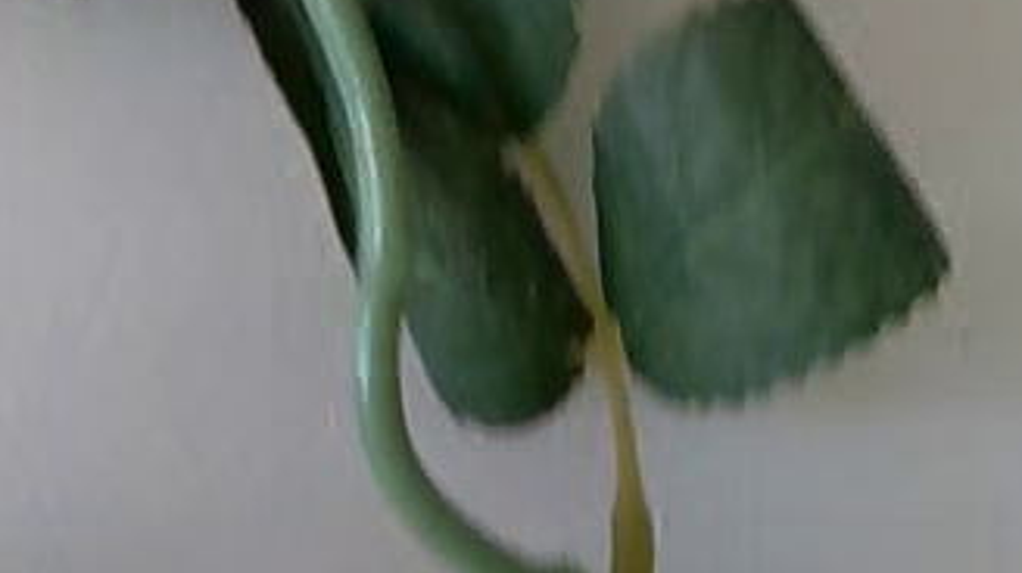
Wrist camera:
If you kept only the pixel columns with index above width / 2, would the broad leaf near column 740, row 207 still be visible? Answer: Yes.
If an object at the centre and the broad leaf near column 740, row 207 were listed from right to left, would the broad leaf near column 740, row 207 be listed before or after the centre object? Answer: Before.
